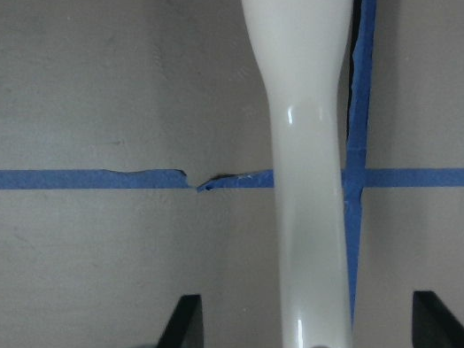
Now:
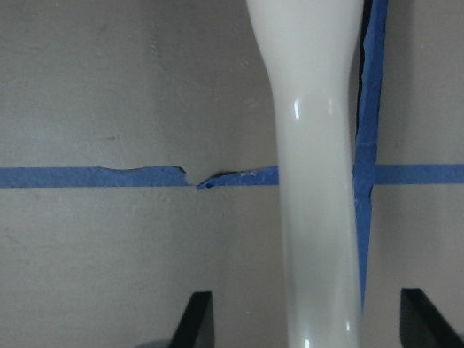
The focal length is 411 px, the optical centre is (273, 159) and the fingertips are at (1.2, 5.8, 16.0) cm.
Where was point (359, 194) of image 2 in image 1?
[350, 196]
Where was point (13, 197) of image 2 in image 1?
[22, 198]
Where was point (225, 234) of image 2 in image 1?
[223, 234]
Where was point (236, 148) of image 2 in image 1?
[235, 152]
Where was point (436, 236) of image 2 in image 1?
[422, 237]
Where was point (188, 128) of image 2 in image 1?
[189, 134]
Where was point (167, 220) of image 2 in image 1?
[168, 221]
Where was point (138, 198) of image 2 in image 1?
[141, 199]
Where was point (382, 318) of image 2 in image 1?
[372, 315]
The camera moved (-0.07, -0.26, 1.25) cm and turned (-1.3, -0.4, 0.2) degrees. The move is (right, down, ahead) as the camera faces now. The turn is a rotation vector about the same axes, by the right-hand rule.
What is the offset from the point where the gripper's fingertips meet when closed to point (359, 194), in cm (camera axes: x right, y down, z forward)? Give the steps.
In image 1: (350, 196)
Lens distortion: small
Corrected for the turn = (350, 196) rotated by (1.3, 0.4, -0.2) degrees = (353, 186)
Disparity in y = 186 − 194 = -8 px, too small to triangulate
Depth by eye ≈ 19.7 cm
Right of the camera = (x − centre x) × depth ÷ focal length = (359 − 273) × 19.7 ÷ 411 = 4.1 cm
Down from the camera = (y − centre y) × depth ÷ focal length = (194 − 159) × 19.7 ÷ 411 = 1.7 cm
From the fingertips = (right, down, depth) − fingertips = (4.1, 1.7, 19.7) − (1.2, 5.8, 16.0) = (2.9, -4.1, 3.7) cm
Would the fingertips close on that exact spot? no
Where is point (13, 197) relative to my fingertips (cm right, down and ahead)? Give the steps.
In image 1: (22, 198)
Lens distortion: small
Corrected for the turn = (22, 198) rotated by (1.3, 0.4, -0.2) degrees = (27, 189)
Disparity in x = 27 − 13 = 14 px
Pixels from centre = 27 − 273 = -246 px
Depth = (focal length × move right − pixels from centre × move ahead) ÷ disparity = (411 × (-0.07) − (-246) × 1.25) ÷ 14 = (-28.77 − (-307.5)) ÷ 14 = 278.73 ÷ 14 = 19.9 cm
Right of the camera = (x − centre x) × depth ÷ focal length = (13 − 273) × 19.9 ÷ 411 = -12.6 cm
Down from the camera = (y − centre y) × depth ÷ focal length = (197 − 159) × 19.9 ÷ 411 = 1.8 cm
From the fingertips = (right, down, depth) − fingertips = (-12.6, 1.8, 19.9) − (1.2, 5.8, 16.0) = (-13.8, -4.0, 3.9) cm
Would the fingertips close on that exact spot? no
